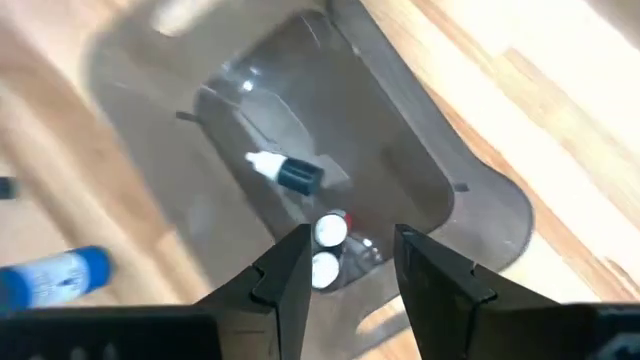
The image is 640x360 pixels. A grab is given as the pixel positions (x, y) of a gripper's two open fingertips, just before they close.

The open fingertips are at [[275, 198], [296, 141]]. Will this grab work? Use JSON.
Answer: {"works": true}

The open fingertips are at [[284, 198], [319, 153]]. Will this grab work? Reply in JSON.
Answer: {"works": true}

